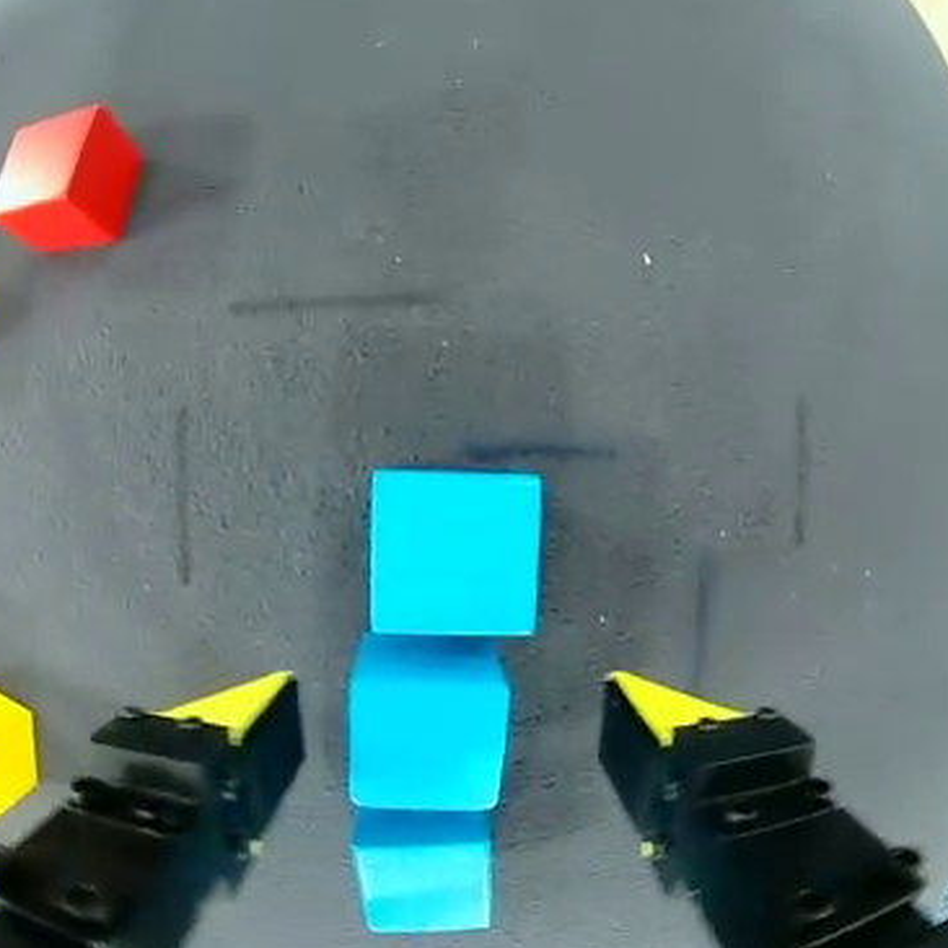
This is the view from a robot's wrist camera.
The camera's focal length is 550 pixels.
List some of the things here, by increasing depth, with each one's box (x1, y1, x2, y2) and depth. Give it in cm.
- blue cube: [350, 635, 510, 811]; 9.7 cm
- blue cube: [370, 469, 541, 637]; 9.7 cm
- blue cube: [352, 808, 492, 935]; 9.7 cm

